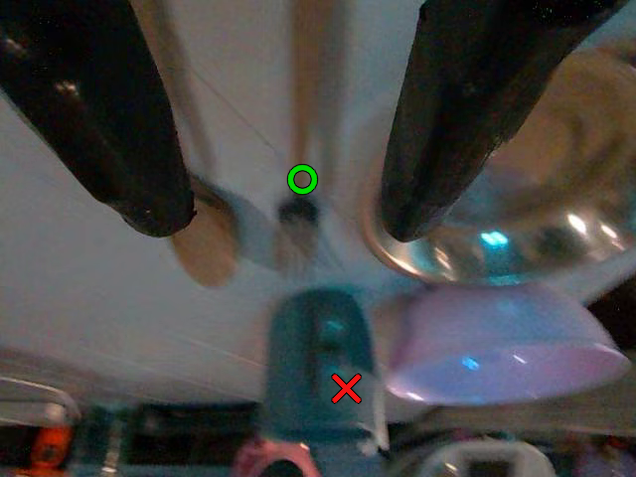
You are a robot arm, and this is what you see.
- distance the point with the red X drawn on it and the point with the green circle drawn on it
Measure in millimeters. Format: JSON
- {"result_mm": 121}
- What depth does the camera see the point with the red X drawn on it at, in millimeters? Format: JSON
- {"result_mm": 224}
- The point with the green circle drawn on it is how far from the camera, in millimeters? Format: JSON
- {"result_mm": 175}
